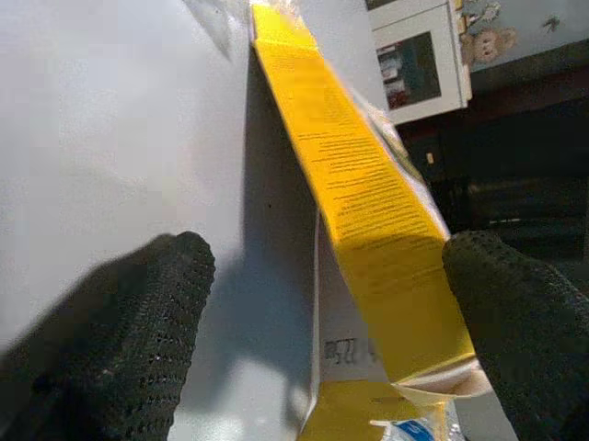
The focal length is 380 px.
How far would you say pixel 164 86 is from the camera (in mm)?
112

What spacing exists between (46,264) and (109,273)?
1.4cm

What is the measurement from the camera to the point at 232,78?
15.2 cm

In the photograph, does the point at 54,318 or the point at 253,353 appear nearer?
the point at 54,318

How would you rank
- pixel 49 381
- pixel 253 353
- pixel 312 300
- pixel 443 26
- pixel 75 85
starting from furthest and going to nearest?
pixel 443 26, pixel 312 300, pixel 253 353, pixel 75 85, pixel 49 381

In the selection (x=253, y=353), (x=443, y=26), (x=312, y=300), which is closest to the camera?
(x=253, y=353)

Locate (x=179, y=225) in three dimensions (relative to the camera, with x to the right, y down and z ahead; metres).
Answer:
(-0.034, 0.002, 0.108)

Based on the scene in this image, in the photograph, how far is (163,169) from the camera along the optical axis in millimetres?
106

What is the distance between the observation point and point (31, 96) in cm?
7.6

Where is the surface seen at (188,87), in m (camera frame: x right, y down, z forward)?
(-0.036, -0.044, 0.123)

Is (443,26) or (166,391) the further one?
(443,26)

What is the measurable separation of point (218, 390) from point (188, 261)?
0.046 meters

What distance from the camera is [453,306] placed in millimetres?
104

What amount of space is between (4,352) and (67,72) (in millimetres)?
60

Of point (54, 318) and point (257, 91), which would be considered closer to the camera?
point (54, 318)

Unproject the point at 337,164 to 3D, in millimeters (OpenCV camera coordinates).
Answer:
(16, -21, 144)

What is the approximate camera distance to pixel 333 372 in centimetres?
17.6

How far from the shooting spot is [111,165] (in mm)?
90

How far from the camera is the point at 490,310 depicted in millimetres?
78

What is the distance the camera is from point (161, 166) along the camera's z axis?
0.105 m

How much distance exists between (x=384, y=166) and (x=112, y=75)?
97 mm

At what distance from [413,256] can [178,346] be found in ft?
0.244

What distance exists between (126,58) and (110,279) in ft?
0.198
